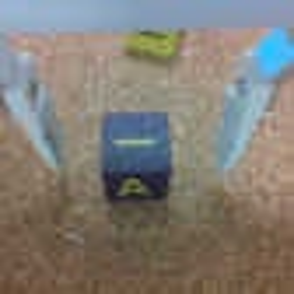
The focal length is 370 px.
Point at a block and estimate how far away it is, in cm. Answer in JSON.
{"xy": [134, 145], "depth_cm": 18.4}
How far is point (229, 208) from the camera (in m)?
0.207
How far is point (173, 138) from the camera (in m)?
0.228
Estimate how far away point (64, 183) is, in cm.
21.2
